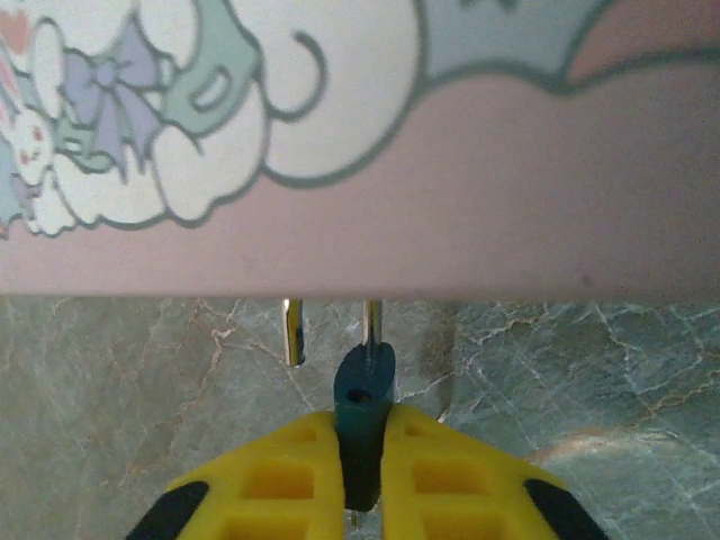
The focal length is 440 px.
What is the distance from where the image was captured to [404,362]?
0.418 ft

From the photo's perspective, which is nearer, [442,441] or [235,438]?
[442,441]

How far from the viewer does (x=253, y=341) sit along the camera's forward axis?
0.530ft

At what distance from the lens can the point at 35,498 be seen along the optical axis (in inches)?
13.37

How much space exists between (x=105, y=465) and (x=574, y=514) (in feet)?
0.926

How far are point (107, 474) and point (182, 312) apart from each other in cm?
14.9

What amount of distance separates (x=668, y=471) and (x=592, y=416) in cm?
1.8

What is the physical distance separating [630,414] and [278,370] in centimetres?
10.8

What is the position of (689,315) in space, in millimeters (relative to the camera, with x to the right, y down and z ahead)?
(66, 10, 88)

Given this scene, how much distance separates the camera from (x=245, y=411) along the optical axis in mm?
172

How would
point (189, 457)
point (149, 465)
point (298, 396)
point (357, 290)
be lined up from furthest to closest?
point (149, 465)
point (189, 457)
point (298, 396)
point (357, 290)

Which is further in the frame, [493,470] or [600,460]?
[600,460]

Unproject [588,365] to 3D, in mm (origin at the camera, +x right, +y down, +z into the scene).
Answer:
(52, 23, 100)

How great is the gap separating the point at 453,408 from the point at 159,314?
13.6 cm

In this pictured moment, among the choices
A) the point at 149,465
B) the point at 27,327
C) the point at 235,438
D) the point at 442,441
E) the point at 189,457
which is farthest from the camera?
the point at 27,327

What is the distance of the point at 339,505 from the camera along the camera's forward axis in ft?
0.193

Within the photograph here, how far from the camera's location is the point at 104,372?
0.764 ft

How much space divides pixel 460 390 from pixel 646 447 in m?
0.043

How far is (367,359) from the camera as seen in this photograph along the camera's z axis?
0.287 ft

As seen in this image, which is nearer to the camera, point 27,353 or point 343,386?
point 343,386

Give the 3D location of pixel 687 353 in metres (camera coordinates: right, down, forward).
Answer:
(0.066, 0.018, 0.090)

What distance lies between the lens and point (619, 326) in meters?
0.095

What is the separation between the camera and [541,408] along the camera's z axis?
10.8 cm
